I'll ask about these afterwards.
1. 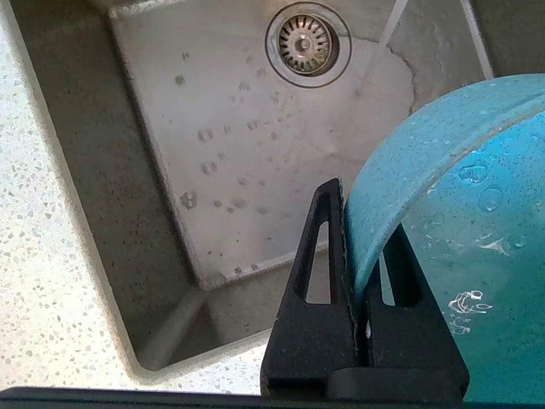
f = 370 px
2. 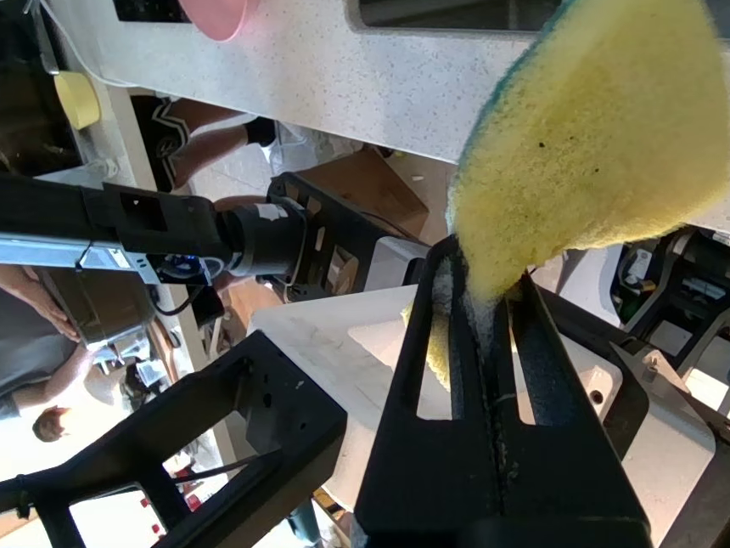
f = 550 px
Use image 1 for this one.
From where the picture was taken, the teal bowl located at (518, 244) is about 155 millimetres away.
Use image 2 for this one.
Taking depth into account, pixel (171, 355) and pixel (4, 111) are 696 millimetres apart.
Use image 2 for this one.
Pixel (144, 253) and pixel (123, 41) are 597 millimetres apart.
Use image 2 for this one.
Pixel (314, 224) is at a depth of 672 millimetres.
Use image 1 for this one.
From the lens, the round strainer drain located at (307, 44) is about 520 millimetres away.
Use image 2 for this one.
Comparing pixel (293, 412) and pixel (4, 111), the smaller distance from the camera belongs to pixel (293, 412).
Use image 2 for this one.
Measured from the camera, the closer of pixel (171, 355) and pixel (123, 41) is pixel (123, 41).
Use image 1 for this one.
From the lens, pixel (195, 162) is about 506 millimetres away.
